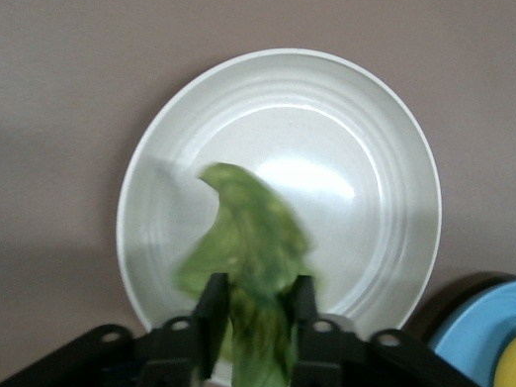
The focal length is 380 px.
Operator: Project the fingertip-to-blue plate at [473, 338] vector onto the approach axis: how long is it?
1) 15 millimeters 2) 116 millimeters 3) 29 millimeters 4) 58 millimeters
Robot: 2
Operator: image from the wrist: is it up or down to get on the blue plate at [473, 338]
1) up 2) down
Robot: 2
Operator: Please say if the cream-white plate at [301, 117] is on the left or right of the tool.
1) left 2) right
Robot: 2
